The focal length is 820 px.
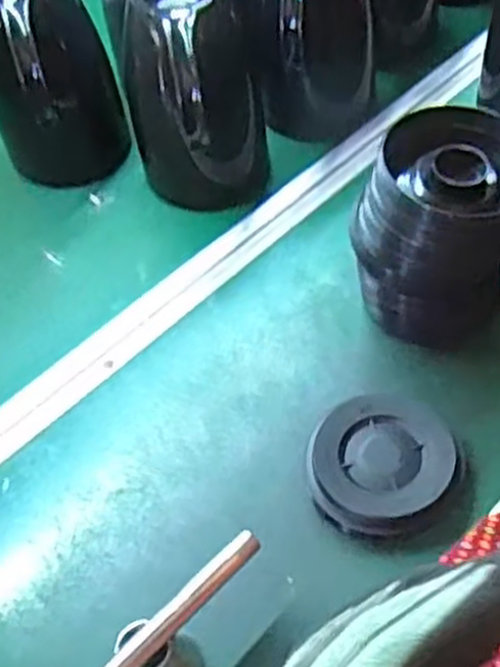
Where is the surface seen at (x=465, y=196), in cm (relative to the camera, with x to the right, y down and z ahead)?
(16.7, -10.6, 63.5)

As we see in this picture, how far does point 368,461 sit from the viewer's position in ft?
2.05

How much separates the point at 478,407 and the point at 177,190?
1.207 feet

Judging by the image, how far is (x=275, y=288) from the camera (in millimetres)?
769

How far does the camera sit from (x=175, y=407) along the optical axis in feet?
2.27

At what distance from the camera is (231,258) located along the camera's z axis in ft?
2.63

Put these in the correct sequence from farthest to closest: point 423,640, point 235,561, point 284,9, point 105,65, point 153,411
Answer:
point 105,65, point 284,9, point 153,411, point 235,561, point 423,640

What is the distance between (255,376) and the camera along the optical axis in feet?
2.33

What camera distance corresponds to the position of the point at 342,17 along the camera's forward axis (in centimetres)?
83.5

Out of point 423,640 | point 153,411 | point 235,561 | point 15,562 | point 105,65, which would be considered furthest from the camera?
point 105,65

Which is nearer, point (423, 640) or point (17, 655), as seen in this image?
point (423, 640)

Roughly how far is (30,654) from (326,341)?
13.86 inches

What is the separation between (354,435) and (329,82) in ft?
1.35

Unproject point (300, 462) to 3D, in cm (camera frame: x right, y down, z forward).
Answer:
(4.1, 10.5, 65.6)

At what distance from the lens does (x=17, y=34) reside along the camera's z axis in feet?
2.42

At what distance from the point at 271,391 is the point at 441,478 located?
16.8 centimetres

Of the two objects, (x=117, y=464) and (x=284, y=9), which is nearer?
(x=117, y=464)

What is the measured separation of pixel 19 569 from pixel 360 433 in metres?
0.28

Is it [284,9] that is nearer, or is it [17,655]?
[17,655]

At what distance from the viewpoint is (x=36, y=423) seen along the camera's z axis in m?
0.70

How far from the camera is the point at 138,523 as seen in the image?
638mm

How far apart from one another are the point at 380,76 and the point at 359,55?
0.05 metres

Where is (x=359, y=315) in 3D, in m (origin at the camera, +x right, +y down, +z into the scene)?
(0.100, -0.017, 0.745)
